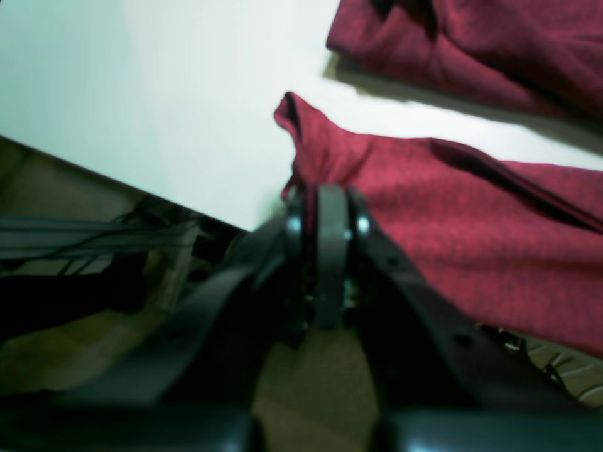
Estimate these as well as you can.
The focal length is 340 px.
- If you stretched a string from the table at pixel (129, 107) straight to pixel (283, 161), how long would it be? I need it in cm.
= 9.7
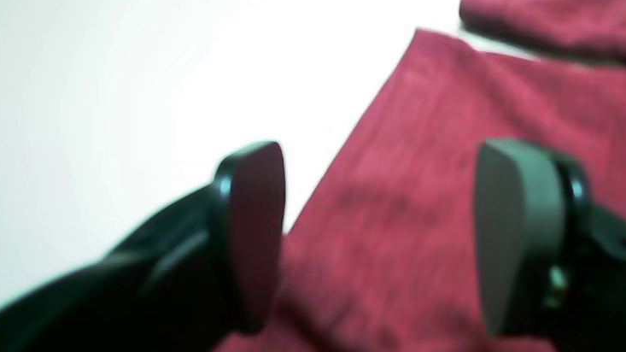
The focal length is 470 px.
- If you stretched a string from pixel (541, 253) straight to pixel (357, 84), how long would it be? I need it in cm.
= 16.1
